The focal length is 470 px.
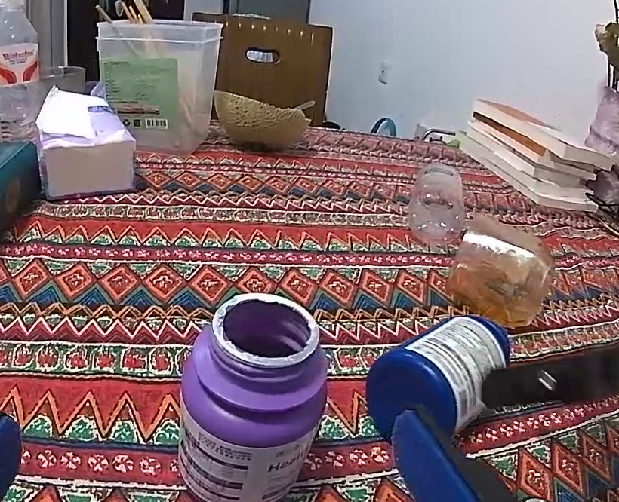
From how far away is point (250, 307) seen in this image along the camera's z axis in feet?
0.62

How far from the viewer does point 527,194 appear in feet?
2.45

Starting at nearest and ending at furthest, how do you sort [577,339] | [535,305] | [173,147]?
[535,305]
[577,339]
[173,147]

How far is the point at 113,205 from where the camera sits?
0.44m

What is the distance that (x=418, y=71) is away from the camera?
5.890ft

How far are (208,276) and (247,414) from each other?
0.21 metres

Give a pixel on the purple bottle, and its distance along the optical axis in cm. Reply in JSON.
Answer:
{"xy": [250, 402], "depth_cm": 16.2}

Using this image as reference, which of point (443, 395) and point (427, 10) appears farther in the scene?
point (427, 10)

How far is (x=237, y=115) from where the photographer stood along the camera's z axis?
0.60m

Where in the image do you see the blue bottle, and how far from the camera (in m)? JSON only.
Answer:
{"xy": [439, 373], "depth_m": 0.224}

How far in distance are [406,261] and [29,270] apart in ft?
1.13

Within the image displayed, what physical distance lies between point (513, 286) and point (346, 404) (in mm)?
181

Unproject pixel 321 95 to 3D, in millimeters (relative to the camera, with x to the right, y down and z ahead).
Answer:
(47, -445, 1287)

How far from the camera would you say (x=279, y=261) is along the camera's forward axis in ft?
1.34

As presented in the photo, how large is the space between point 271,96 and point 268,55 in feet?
0.39

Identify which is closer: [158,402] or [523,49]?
[158,402]

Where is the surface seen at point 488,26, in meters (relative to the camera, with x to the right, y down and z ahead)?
(0.633, -0.744, 1.349)

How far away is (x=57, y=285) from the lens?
0.32 m

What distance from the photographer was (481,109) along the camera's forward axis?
880 millimetres
